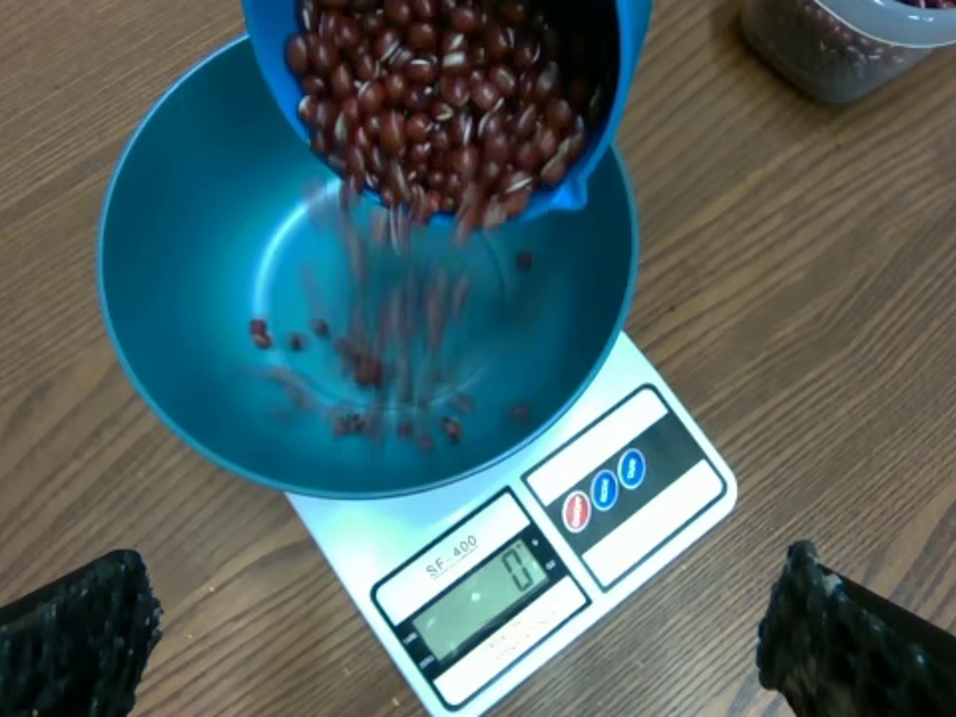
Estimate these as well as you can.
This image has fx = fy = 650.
the white scale seen at [488, 564] along-axis offset from fingertips (millimetres)	120
the white scale seen at [488, 564] offset left or right of the fingertips (millimetres)	8 right
